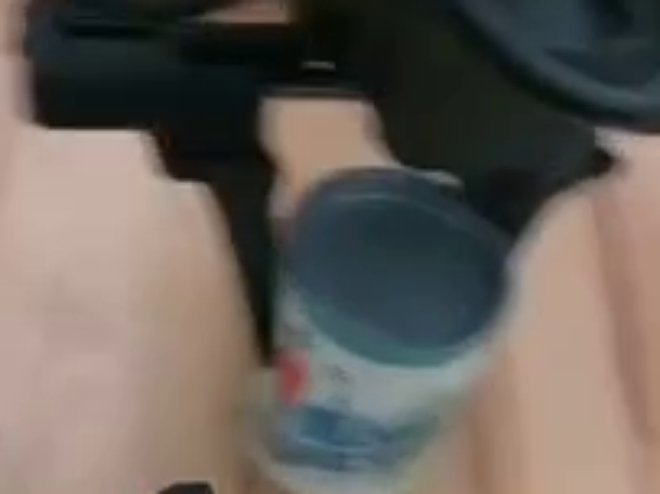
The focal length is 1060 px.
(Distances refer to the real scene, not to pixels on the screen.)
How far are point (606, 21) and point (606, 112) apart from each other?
2.5 centimetres

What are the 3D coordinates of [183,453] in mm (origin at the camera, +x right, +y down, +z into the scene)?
(-46, 67, 347)

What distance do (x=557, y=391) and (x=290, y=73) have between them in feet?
0.608

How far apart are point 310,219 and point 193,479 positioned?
98 mm

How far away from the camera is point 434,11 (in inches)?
8.37

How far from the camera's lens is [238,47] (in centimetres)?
25.7

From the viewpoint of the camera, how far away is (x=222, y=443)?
0.351 m

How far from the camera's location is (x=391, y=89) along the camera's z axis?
0.238 m

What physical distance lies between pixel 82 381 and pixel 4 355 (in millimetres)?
26

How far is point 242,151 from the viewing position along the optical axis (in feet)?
0.868

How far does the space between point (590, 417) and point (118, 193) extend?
0.645ft

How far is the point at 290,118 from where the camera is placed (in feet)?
1.509

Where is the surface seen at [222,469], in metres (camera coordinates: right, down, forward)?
(-0.034, 0.073, 0.344)

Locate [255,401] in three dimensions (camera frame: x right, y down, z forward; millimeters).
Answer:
(-22, 48, 331)

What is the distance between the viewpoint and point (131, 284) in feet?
1.274

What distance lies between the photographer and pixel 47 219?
401 millimetres

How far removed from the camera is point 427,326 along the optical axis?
0.292m
